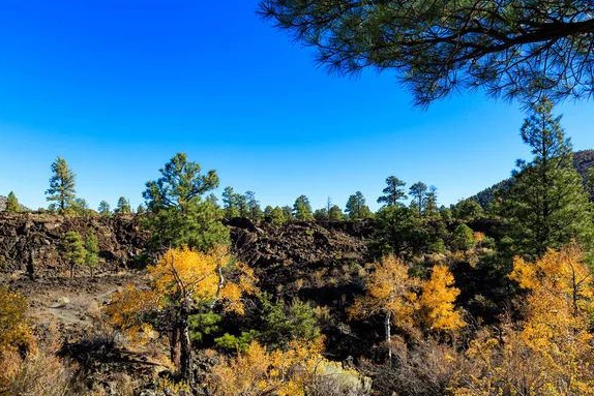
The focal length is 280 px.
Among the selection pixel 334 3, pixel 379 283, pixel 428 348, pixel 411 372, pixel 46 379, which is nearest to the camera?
pixel 334 3

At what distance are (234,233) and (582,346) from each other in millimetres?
39625

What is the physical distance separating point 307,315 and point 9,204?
5690 centimetres

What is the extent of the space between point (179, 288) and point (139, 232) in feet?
127

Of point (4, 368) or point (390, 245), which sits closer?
point (4, 368)

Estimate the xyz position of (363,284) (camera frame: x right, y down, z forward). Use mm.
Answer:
(6240, 8157, 26173)

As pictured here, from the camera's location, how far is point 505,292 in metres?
20.7

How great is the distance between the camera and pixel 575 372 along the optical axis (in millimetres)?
5446

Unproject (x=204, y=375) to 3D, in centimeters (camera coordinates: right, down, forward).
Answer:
(-378, 730, 1149)

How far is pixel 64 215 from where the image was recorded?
138ft

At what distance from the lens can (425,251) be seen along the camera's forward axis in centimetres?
3196

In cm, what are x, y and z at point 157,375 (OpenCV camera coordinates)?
(-536, 688, 1085)

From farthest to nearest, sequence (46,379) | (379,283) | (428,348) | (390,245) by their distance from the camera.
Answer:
(390,245) > (379,283) > (428,348) > (46,379)

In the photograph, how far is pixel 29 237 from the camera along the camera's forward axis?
3588 centimetres

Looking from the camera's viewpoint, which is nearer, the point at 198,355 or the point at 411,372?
the point at 411,372

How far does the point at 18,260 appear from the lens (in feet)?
111

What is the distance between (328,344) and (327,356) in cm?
124

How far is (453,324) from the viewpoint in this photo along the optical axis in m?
17.1

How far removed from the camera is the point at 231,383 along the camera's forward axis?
9529mm

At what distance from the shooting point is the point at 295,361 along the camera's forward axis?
11.9 metres

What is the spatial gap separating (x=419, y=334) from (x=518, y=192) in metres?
11.4

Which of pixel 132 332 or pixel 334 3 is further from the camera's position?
pixel 132 332

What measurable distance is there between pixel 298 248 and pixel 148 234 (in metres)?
24.6
